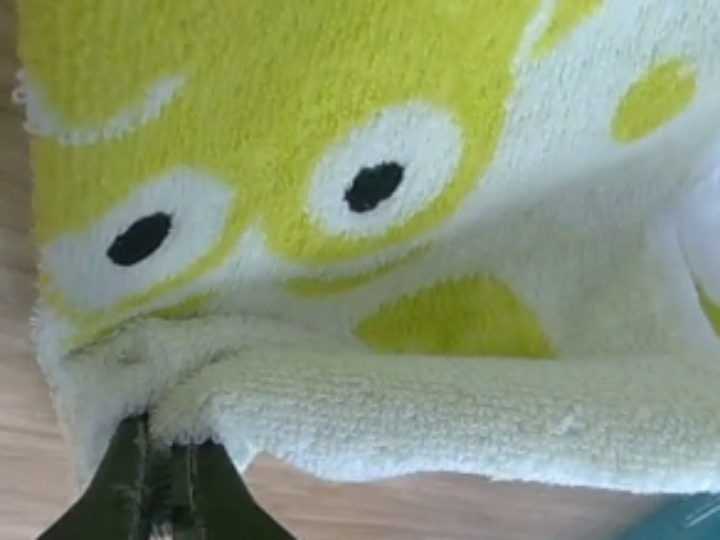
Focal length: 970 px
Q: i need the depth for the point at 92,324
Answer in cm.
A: In camera coordinates, the point at 92,324 has a depth of 13.1 cm.
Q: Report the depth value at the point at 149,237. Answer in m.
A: The point at 149,237 is at a depth of 0.122 m.
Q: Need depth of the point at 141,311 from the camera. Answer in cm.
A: The point at 141,311 appears at a camera distance of 13.3 cm.
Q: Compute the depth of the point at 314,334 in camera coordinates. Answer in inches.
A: The point at 314,334 lies at roughly 6.1 in from the camera.
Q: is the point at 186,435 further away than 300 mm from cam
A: no
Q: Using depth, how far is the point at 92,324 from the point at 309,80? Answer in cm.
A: The direct distance between the point at 92,324 and the point at 309,80 works out to 4.5 cm.
